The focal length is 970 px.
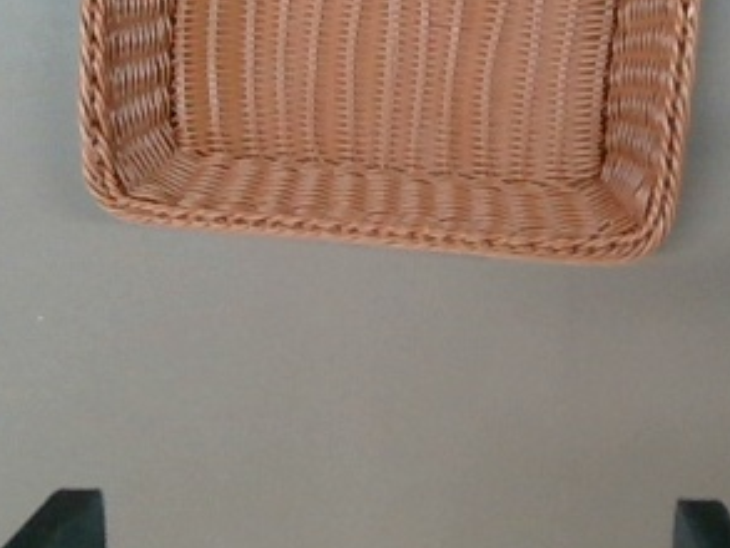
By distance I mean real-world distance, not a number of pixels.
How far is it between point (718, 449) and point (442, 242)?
24.7 cm

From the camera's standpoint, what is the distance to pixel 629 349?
24.69 inches

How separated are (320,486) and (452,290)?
0.164 metres

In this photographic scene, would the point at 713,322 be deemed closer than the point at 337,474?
Yes

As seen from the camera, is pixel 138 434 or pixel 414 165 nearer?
pixel 414 165

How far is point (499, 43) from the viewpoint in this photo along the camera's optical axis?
581 mm

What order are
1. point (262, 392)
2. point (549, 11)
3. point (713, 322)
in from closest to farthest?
1. point (549, 11)
2. point (713, 322)
3. point (262, 392)

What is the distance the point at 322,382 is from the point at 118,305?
0.143 m

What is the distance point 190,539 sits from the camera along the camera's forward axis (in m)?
0.690

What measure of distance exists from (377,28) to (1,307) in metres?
0.309

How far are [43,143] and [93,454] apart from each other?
212 mm

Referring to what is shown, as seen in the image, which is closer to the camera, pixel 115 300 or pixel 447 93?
pixel 447 93

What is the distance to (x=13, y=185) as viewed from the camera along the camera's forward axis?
63.9cm

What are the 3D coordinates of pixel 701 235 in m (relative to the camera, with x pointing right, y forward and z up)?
(0.216, 0.603, 0.025)

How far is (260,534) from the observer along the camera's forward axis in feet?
2.245

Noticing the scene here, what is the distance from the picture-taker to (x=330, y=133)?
0.607m

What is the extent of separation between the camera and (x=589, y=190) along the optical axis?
1.934 feet

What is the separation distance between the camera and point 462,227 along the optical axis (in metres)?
0.565

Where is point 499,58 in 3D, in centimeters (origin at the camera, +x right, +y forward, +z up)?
(8.3, 58.3, 13.3)

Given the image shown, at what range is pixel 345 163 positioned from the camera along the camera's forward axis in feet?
2.003

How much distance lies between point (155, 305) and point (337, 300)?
119mm

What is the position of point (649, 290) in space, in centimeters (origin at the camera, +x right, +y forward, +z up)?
(18.4, 61.6, -1.0)

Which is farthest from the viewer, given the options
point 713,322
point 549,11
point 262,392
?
point 262,392
